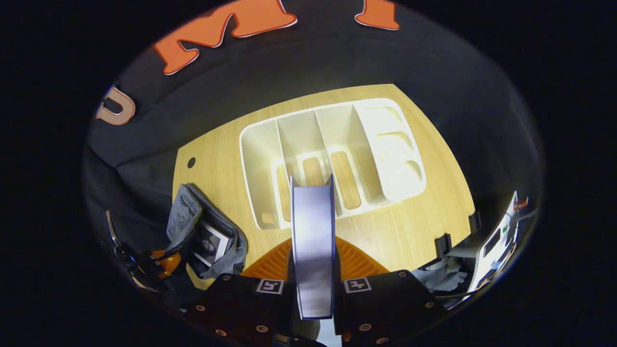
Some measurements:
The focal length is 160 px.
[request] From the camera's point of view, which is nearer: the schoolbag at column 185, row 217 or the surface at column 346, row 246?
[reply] the surface at column 346, row 246
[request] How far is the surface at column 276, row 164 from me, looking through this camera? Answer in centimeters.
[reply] 45.1 centimeters
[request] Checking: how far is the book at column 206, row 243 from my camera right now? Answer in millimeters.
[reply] 375 millimeters
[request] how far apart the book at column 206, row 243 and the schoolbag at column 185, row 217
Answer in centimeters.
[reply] 13.2 centimeters
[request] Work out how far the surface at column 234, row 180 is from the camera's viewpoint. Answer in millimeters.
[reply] 480 millimeters
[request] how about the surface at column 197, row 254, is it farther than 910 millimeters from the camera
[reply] no
